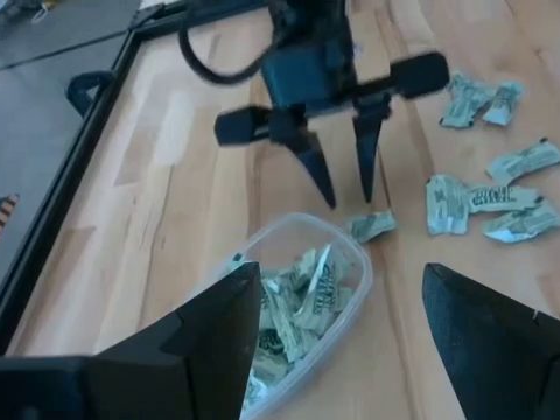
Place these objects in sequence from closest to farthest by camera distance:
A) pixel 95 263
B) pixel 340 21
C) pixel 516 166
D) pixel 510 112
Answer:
pixel 340 21 < pixel 516 166 < pixel 510 112 < pixel 95 263

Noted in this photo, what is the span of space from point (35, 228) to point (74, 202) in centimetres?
4.9

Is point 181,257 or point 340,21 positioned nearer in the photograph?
point 340,21

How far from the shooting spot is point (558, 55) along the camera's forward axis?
1.169 ft

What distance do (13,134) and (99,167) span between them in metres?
2.44

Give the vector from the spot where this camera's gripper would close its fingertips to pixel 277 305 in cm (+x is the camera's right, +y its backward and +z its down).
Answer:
(-2.0, -14.3, 4.3)

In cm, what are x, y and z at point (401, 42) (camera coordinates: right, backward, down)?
(14.6, -44.3, -20.1)

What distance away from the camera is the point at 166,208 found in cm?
40.2

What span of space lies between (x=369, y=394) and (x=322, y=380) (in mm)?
33

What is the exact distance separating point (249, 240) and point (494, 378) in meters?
0.28

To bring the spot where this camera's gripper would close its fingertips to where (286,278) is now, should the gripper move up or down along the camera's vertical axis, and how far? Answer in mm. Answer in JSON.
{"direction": "down", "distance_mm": 27}

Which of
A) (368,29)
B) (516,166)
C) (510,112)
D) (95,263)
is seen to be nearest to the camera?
(516,166)

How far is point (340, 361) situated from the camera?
0.846 feet

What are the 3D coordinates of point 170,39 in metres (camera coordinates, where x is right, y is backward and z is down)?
(-0.176, -0.627, -0.277)

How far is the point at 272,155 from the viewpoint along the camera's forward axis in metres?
0.40

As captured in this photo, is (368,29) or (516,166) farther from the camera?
(368,29)

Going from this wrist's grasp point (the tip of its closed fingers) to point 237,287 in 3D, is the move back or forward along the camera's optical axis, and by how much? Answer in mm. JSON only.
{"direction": "back", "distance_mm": 21}

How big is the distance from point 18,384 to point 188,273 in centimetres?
31.4

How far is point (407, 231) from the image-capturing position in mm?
298

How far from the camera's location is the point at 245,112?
1.014ft

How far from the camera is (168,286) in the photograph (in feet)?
1.12

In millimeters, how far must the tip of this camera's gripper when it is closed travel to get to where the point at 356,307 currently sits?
166

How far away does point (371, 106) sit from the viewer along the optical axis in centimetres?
27.8

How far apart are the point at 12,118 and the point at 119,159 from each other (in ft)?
8.69

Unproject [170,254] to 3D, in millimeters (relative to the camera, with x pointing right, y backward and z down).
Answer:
(-102, -362, 42)

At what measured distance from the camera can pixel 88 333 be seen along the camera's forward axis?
340 millimetres
